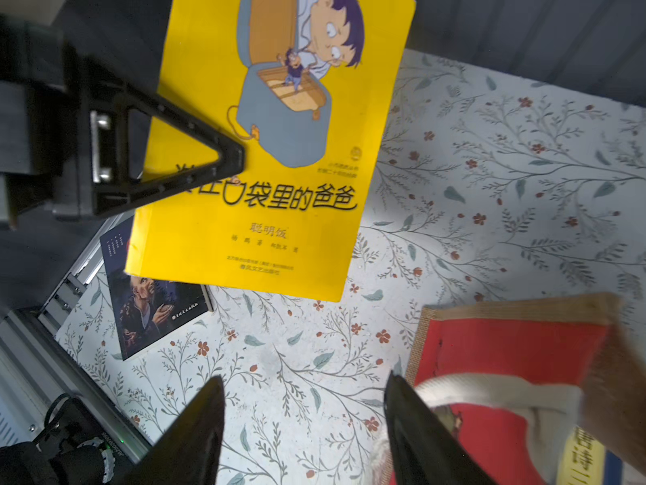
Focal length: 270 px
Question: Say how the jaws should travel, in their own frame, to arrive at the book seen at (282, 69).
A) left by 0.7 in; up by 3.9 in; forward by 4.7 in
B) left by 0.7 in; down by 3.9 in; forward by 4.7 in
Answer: A)

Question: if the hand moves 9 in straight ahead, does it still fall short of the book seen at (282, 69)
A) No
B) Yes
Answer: A)

